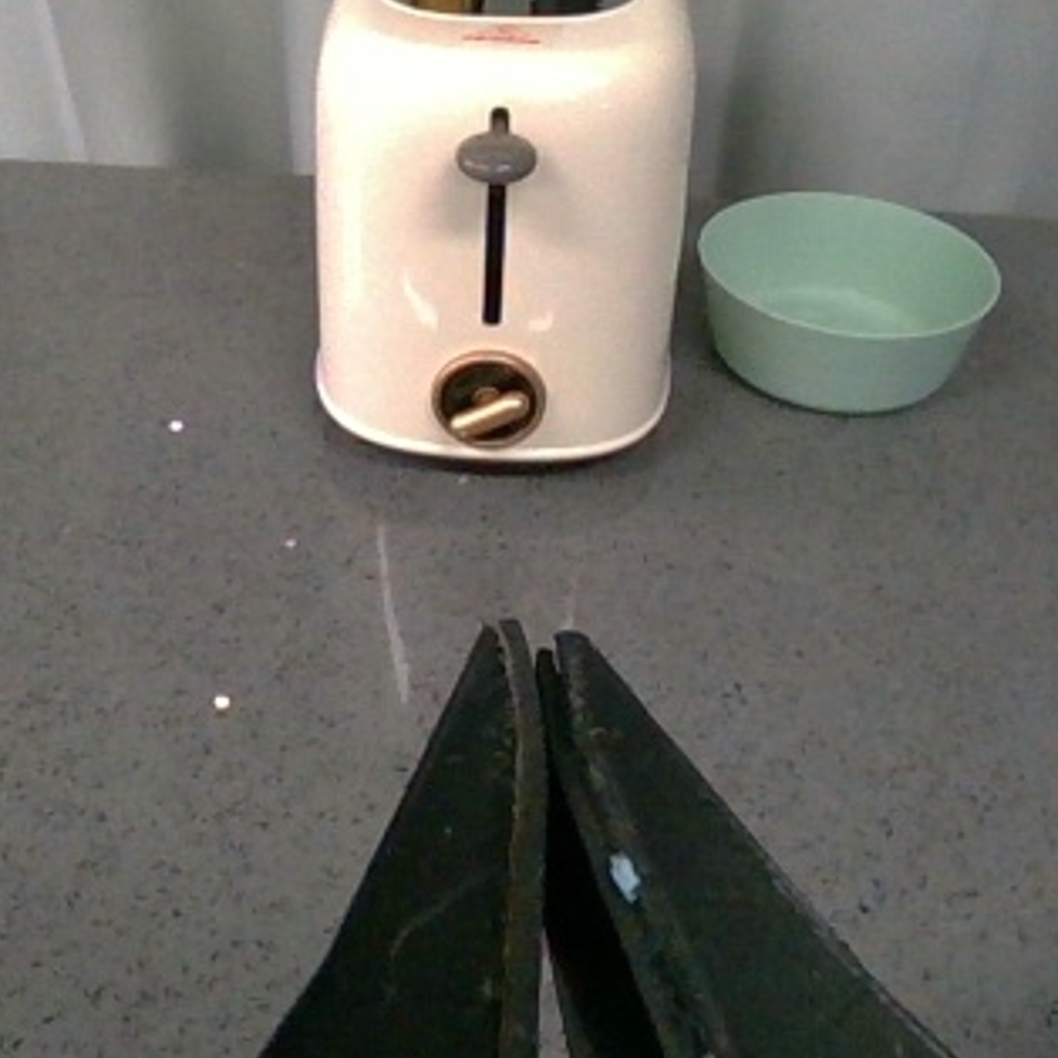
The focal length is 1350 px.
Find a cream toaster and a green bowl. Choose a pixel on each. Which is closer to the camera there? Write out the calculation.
Cream toaster: pixel (503, 187), depth: about 42.0 cm
Green bowl: pixel (844, 294), depth: about 60.4 cm
Compare the depths: 42.0 < 60.4
Answer: cream toaster
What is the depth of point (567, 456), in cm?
48.1
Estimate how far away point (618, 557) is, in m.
0.464
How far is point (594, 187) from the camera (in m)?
0.425
